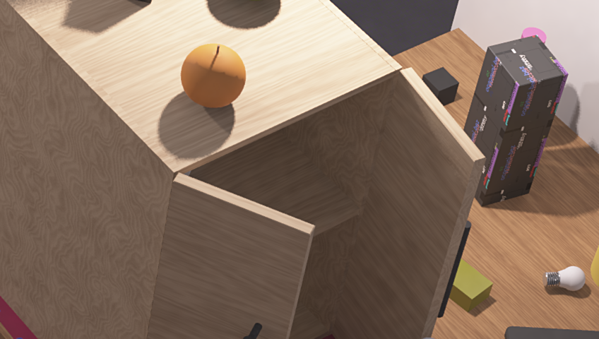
[request] Work out how far the cube located at column 441, row 85 is from the camera's viewpoint.
[A] 1.4m [B] 0.7m [C] 0.3m [D] 2.7m
[reply] D
[request] What distance is the point at column 492, row 146 from the camera at?
[A] 1.1m [B] 3.9m [C] 2.6m [D] 1.7m
[reply] C
[request] What's the camera's distance to the box located at column 513, row 115?
[A] 0.6m [B] 1.2m [C] 2.5m [D] 5.1m
[reply] C
[request] Can you measure the bulb located at column 565, row 278 to the box located at column 513, row 115?
[A] 0.3m [B] 0.5m [C] 0.2m [D] 0.7m
[reply] C
[request] How much farther than the point at column 131, row 39 is the point at column 549, row 335 from the camera?
[A] 0.4m [B] 0.2m
[reply] A
[request] how far apart the point at column 131, row 39 and the cube located at column 441, row 85
[A] 0.7m [B] 1.1m
[reply] A
[request] What is the distance between the point at column 234, row 21 and the point at column 371, row 337, measured point to point?
[reply] 0.4m
